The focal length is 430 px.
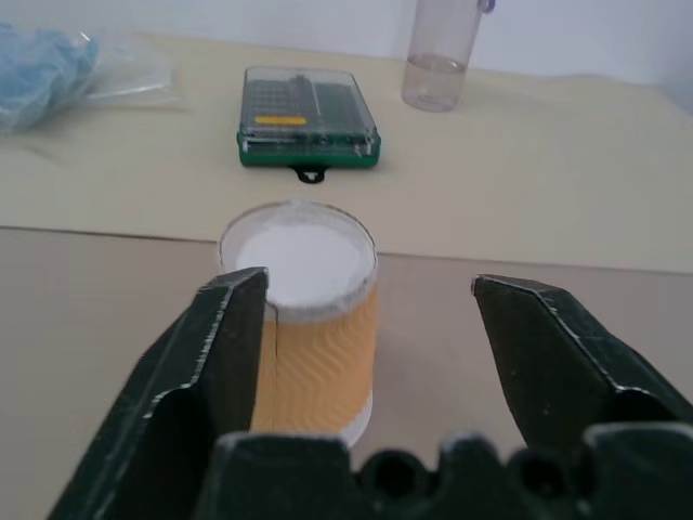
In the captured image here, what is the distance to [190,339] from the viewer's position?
0.065 meters

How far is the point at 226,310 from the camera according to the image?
72mm

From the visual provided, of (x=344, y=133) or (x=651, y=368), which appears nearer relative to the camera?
(x=651, y=368)

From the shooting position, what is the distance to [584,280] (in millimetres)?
263

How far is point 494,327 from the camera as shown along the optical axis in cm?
9.5

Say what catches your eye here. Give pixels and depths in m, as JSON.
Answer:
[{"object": "cup", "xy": [309, 325], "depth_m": 0.126}]

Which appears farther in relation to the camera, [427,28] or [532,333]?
[427,28]

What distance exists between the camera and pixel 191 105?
0.394 metres

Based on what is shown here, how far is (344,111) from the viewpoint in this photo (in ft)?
1.205

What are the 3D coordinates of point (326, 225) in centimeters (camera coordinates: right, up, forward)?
(-0.5, 1.1, 15.0)

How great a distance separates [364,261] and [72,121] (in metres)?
0.324

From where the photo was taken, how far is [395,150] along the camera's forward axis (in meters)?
0.376

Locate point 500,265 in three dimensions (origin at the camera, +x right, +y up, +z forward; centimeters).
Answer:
(9.9, -0.5, 26.5)

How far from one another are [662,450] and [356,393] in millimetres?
110

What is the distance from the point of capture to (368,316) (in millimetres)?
145

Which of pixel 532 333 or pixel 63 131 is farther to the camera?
pixel 63 131

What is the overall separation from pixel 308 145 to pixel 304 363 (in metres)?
0.226

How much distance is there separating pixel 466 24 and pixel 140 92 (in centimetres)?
32.2
